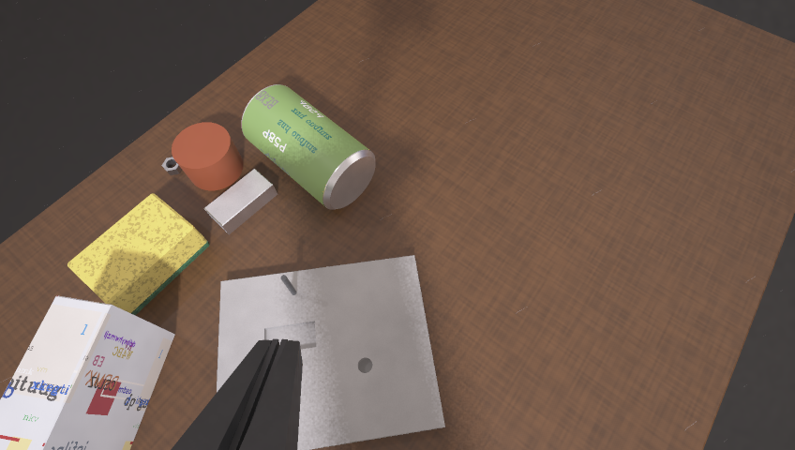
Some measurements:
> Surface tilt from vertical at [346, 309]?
~90 deg
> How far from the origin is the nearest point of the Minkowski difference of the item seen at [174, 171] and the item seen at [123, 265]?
~4cm
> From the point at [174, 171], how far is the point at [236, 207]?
~9cm
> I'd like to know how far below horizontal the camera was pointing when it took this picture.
~63 deg
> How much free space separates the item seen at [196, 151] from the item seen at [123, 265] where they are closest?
~3cm
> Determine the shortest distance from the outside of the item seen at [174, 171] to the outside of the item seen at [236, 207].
~6cm
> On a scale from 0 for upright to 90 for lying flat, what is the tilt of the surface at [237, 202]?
~90 deg
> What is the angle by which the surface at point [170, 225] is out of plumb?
~90 deg
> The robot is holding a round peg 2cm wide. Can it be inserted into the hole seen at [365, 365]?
No
